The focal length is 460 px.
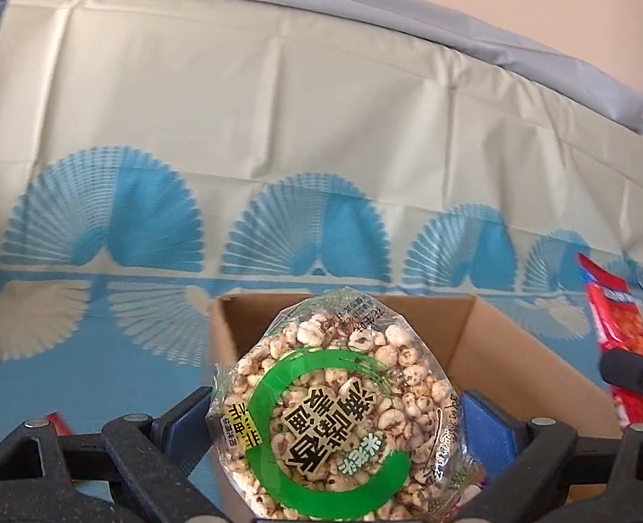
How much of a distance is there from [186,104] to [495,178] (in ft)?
1.811

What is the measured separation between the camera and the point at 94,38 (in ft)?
1.629

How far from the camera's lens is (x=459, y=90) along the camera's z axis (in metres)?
0.733

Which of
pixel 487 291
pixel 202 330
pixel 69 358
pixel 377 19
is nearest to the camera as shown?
pixel 69 358

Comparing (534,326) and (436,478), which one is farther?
(534,326)

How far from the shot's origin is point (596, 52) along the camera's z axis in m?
1.005

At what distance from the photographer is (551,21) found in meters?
0.920

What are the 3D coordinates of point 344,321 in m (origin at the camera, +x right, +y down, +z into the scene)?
(0.007, 0.018, 0.138)

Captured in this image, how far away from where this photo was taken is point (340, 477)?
4.60 inches

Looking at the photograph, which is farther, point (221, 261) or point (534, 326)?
point (534, 326)

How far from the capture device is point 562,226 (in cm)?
88.9

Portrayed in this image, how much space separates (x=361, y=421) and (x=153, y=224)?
499mm

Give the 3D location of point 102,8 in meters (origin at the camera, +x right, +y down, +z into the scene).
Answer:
(-0.300, -0.346, 0.494)

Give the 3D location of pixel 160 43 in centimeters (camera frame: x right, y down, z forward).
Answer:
(-21.9, -29.4, 53.4)

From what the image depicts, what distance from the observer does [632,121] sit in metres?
0.991

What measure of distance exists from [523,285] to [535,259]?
6.7 cm

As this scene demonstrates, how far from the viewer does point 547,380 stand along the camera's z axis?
1.206ft

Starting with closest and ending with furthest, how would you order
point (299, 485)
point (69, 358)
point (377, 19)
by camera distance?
point (299, 485) → point (69, 358) → point (377, 19)

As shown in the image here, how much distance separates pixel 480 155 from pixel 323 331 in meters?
0.723

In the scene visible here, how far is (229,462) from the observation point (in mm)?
117

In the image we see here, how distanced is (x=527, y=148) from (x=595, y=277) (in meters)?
0.681

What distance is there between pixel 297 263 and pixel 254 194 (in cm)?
11.7

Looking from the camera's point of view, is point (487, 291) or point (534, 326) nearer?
point (534, 326)
